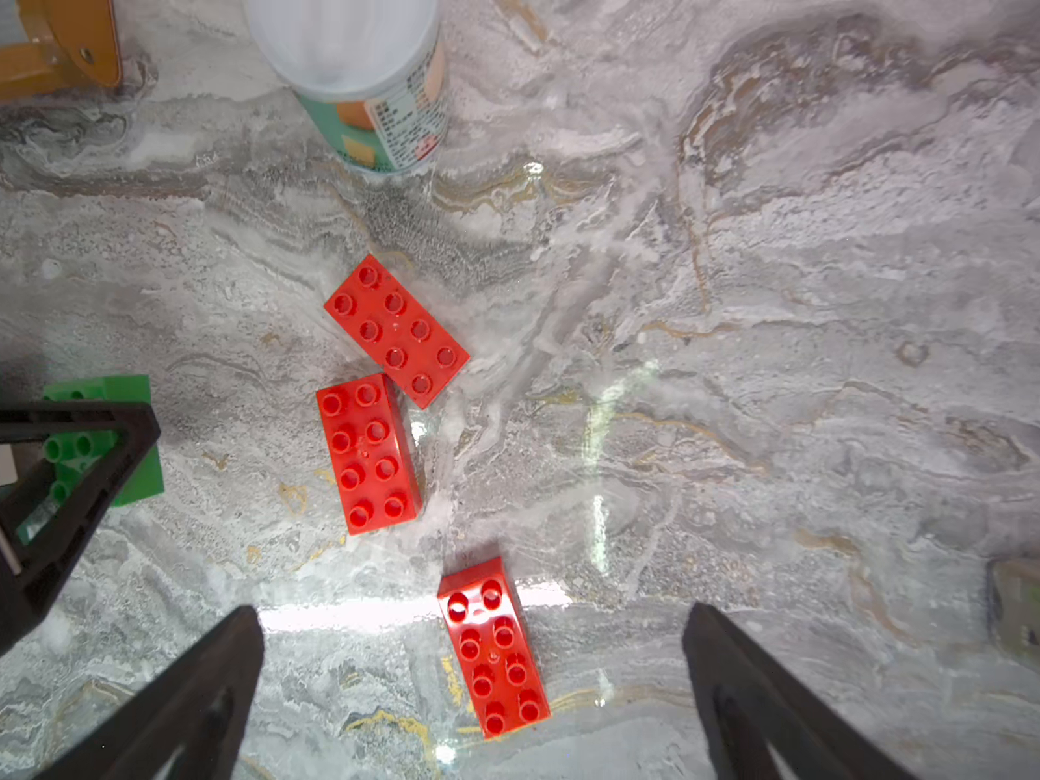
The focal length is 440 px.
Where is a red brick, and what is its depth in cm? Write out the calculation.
Pixel: (397, 331)
Endpoints: (346, 281), (447, 384)
Apparent span = √((447 − 346)² + (384 − 281)²) = 144 px
Physical span ≈ 6.4 cm
Distance from the camera = focal length × physical span ÷ apparent span = 440 × 6.4 ÷ 144 = 19.6 cm
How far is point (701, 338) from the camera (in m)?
0.210
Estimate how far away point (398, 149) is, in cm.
19.2
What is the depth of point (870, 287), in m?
0.206
